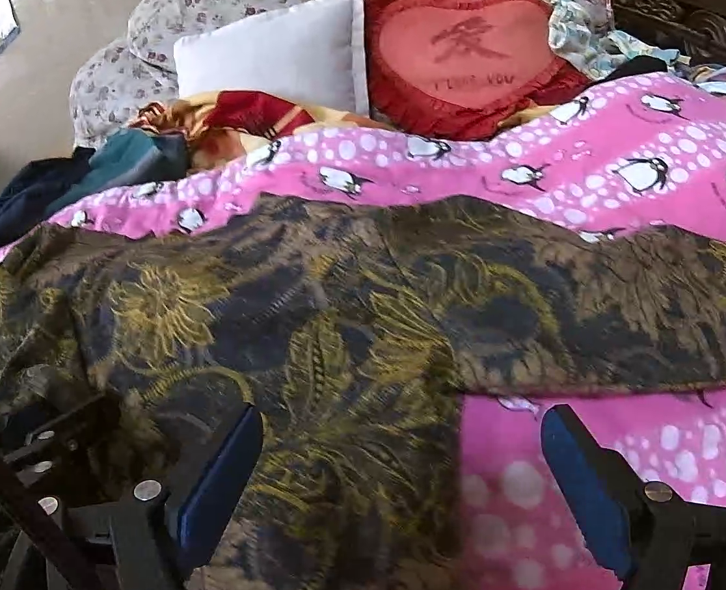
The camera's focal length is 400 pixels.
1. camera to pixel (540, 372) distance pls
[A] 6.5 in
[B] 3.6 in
A
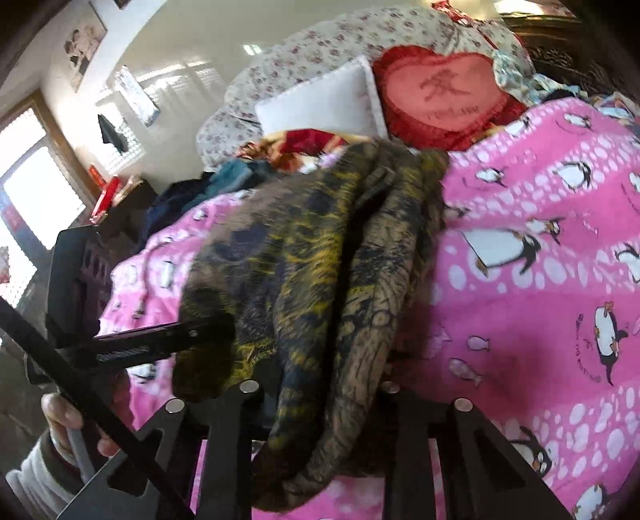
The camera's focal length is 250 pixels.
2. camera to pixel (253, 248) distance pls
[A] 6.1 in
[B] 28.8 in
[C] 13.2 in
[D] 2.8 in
A
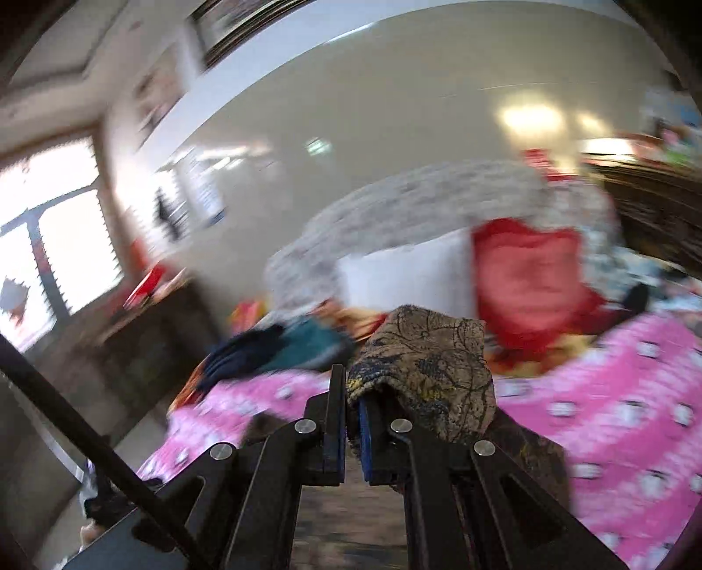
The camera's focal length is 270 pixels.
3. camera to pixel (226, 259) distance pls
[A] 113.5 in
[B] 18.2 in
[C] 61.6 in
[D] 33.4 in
C
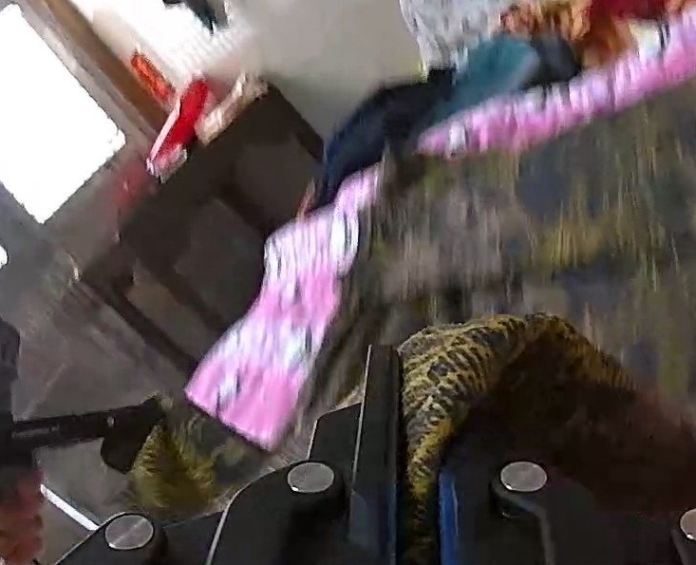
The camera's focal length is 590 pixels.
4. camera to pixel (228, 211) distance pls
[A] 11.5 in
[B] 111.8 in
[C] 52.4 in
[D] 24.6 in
B
